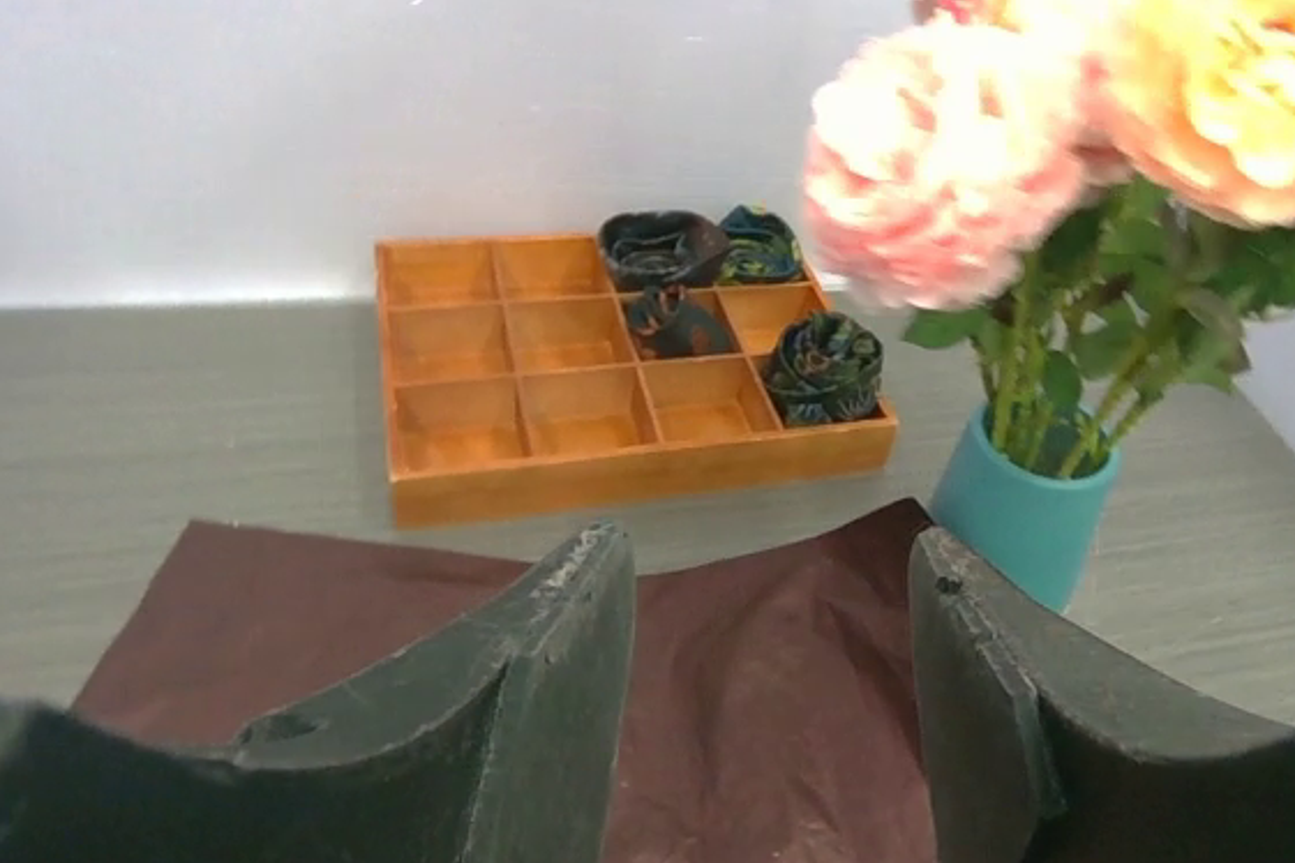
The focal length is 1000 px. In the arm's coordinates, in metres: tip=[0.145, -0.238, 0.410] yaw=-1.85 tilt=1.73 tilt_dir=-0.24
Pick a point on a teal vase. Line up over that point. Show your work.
Teal vase: pixel (1026, 518)
Spot straight below the gripper: below the image
Error right in the image ≈ 0.157 m
Error up in the image ≈ 0.219 m
Image right, in the arm's axes = (cos(yaw), sin(yaw)) = (cos(-1.85), sin(-1.85)) = (-0.276, -0.961)
Image up, in the arm's axes = (-sin(yaw), cos(yaw)) = (0.961, -0.276)
Move = error right × image right + error up × image up = 0.157 × (-0.276, -0.961) + 0.219 × (0.961, -0.276) = (0.167, -0.211) m
New position = tip + move = (0.145, -0.238) + (0.167, -0.211) = (0.312, -0.449) m
Length of the move = √(0.167² + (-0.211)²) = 0.269 m
Lined up before moving (within 0.02 m)? 0.269 ≥ 0.02, so no
